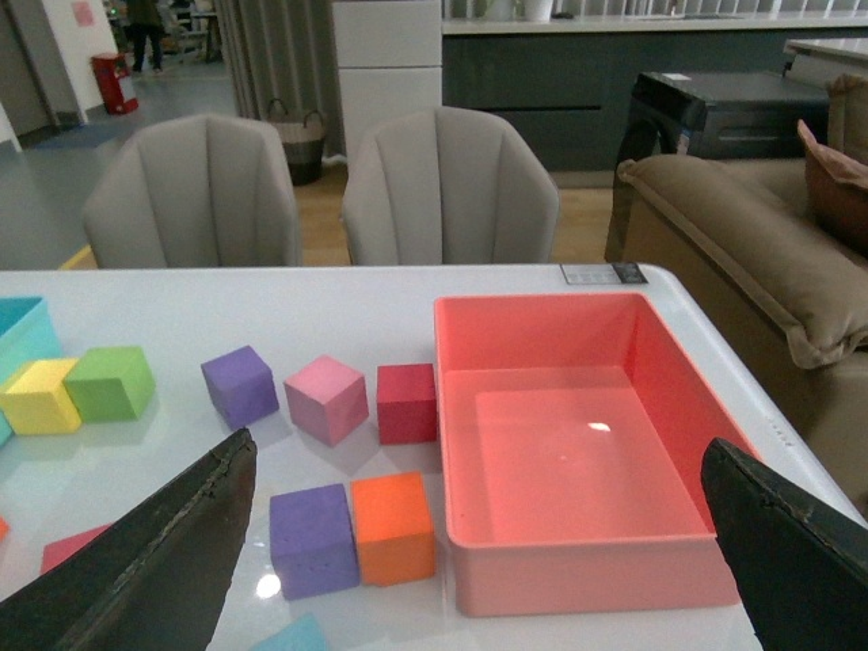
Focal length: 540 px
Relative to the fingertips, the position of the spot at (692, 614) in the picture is lower.
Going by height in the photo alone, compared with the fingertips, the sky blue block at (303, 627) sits lower.
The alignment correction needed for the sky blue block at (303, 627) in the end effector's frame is 10.7 centimeters to the left and 32.3 centimeters down.
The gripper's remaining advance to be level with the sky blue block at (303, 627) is 16.0 centimeters.
